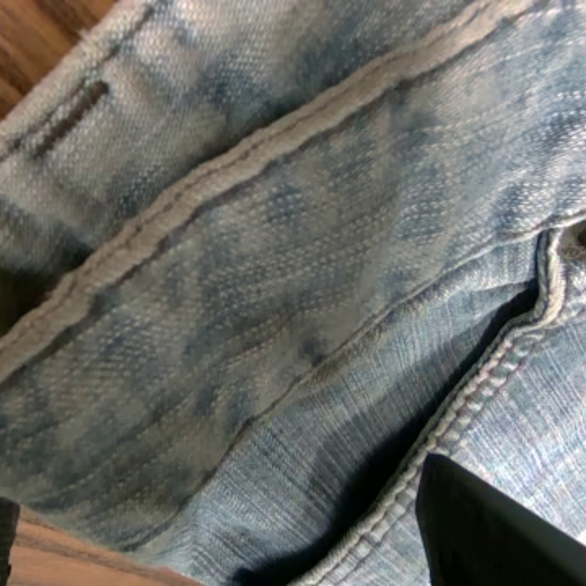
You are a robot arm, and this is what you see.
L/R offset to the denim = Right: 0.4 cm.
